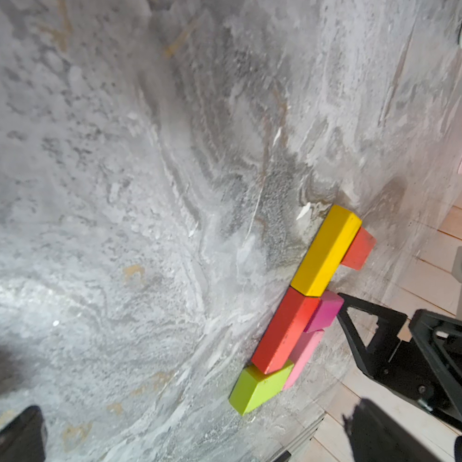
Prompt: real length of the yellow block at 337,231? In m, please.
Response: roughly 0.059 meters

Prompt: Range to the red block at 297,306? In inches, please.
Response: roughly 8.4 inches

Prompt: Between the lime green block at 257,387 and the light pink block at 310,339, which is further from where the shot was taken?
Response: the light pink block

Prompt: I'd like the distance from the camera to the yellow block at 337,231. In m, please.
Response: roughly 0.201 meters

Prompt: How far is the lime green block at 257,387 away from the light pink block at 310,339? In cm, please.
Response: roughly 6.4 centimeters

